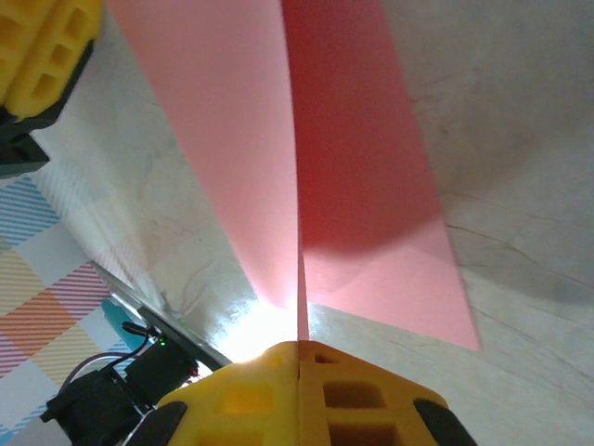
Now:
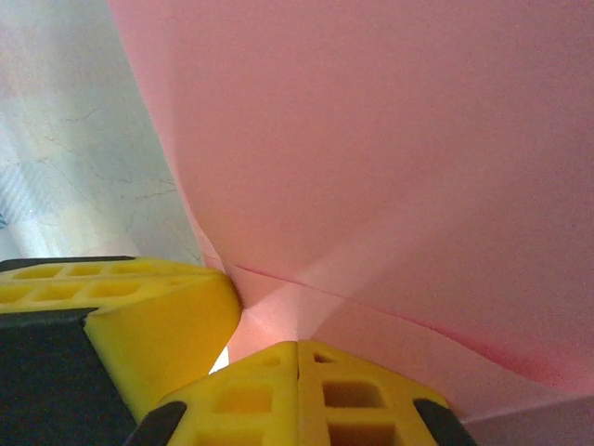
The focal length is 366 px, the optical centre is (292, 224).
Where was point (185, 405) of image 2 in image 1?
on the gripper
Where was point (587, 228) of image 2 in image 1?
out of view
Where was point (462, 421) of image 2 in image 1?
on the gripper
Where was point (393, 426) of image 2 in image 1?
on the gripper
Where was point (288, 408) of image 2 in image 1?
on the gripper
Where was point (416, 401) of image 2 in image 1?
on the gripper
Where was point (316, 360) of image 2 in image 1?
on the gripper
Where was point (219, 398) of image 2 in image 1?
on the gripper
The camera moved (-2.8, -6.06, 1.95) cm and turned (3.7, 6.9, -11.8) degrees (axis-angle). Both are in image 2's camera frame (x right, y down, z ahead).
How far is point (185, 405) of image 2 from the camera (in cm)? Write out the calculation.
Match in image 1: it moves with the camera, so can't triangulate
Estimated depth ≈ 6.2 cm
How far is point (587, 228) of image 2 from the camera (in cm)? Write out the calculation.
Match in image 1: out of view, so can't triangulate
Estimated depth ≈ 4.2 cm
